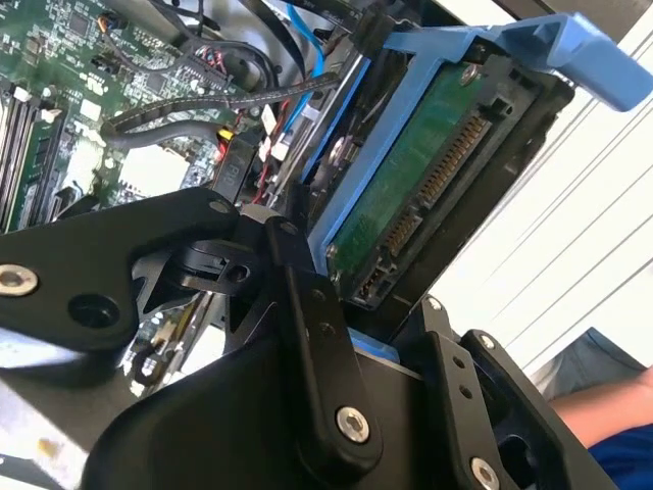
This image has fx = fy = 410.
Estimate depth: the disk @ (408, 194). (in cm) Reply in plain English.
The estimated depth of the disk @ (408, 194) from the camera is 10.6 centimetres.
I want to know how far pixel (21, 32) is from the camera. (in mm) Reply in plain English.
Pixel (21, 32) lies at roughly 281 millimetres from the camera.
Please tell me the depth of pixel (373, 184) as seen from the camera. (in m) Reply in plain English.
Along the camera's viewing axis, pixel (373, 184) is 0.124 metres out.
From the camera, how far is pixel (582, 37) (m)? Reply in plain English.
Looking through the camera, pixel (582, 37) is about 0.076 metres away.
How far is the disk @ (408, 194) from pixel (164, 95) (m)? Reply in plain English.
The vector from the disk @ (408, 194) to pixel (164, 95) has a length of 0.257 metres.
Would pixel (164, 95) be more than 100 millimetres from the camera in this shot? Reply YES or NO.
YES.
